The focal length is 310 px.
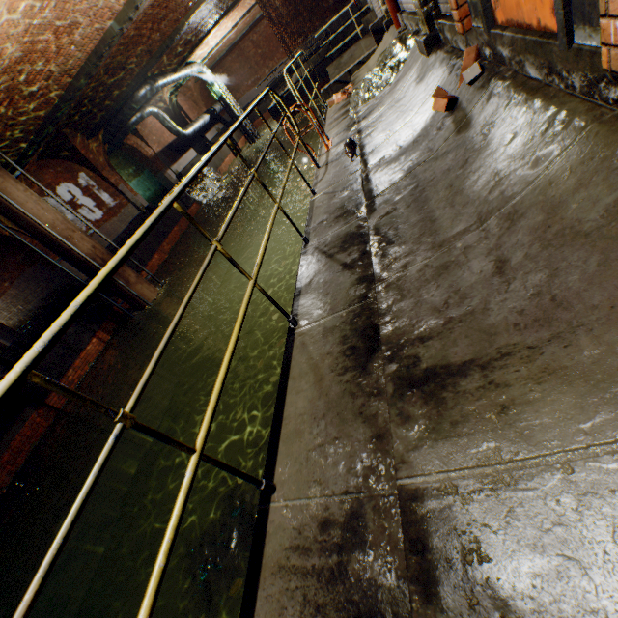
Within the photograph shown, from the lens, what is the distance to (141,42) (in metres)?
11.0

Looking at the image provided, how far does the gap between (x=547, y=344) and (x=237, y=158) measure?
2575cm

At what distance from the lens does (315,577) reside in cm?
132

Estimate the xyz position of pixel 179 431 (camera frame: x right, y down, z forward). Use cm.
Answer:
(-469, 441, 1115)

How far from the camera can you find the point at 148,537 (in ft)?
29.0

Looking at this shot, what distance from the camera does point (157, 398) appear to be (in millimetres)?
11672

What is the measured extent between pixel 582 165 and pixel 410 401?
51.4 inches

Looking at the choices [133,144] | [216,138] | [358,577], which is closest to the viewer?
[358,577]

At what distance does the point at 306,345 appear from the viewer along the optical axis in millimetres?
2354

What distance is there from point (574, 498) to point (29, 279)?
1942cm

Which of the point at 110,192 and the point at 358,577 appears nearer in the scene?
the point at 358,577

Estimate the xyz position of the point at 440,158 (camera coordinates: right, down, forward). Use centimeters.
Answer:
(109, -124, 255)

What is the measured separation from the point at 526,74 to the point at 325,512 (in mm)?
2918

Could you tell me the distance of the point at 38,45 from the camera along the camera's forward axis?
273 inches

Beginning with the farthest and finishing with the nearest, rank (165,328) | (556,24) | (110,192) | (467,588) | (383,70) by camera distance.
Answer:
(110,192) > (165,328) > (383,70) > (556,24) > (467,588)

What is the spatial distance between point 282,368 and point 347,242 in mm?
1387

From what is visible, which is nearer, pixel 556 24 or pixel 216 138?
pixel 556 24

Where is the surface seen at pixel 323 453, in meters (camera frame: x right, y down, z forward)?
(0.08, 0.78, 1.68)

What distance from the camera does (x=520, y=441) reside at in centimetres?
108

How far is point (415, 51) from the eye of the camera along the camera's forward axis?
4.56m

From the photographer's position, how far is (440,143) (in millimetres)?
2676

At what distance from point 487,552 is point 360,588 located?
1.76 feet
